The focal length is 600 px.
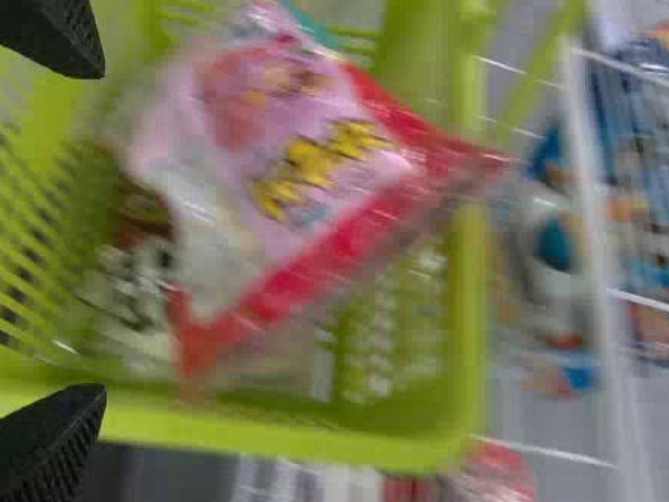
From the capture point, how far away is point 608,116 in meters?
0.48

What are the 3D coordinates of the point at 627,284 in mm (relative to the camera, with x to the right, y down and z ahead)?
(215, 25, 437)

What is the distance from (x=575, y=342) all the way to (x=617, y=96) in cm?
20.1

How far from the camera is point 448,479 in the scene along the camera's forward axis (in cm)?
60.4

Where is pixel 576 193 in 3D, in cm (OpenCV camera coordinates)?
(11.9, -2.9, 29.1)

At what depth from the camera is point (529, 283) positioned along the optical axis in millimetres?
503

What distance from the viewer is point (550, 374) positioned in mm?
521

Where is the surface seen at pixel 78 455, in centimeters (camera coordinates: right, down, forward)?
(-5.8, 4.6, 13.8)

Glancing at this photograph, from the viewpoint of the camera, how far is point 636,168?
1.487 ft

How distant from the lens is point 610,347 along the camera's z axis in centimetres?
24.8

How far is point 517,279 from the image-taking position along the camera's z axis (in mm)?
517

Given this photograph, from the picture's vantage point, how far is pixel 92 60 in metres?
0.15

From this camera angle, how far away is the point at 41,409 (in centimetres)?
14.1
